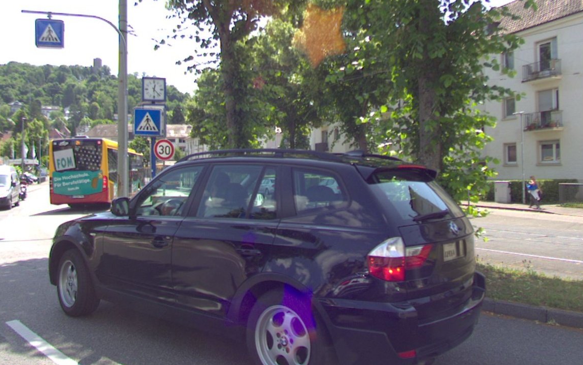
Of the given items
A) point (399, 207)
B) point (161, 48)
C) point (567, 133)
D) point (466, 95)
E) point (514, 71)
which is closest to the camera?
point (399, 207)

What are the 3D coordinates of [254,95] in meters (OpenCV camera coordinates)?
(-0.86, -1.95, 11.50)

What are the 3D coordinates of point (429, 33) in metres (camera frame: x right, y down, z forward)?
(2.10, -2.22, 7.81)

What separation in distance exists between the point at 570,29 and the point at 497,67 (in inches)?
972

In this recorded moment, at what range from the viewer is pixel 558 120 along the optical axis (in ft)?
98.4

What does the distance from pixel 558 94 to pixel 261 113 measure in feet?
79.8

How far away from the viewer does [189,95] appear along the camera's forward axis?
5425 cm

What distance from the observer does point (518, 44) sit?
7.02 m

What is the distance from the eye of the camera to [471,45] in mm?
7235

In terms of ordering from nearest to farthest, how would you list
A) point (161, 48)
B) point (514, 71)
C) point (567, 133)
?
point (514, 71) < point (161, 48) < point (567, 133)

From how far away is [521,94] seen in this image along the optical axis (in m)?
8.37

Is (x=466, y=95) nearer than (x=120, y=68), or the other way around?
(x=466, y=95)

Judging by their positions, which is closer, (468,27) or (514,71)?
(468,27)

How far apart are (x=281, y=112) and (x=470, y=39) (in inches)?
194

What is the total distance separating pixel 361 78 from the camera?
27.0 metres

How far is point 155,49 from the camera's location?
34.8 ft

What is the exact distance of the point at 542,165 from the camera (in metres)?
31.3

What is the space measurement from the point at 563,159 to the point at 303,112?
1563 cm

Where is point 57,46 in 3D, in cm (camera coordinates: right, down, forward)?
(-706, -396, 1447)

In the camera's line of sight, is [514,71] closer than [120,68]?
Yes

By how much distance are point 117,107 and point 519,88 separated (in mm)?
12012

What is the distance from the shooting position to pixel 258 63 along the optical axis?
37.5 ft

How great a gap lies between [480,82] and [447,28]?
35.7 inches
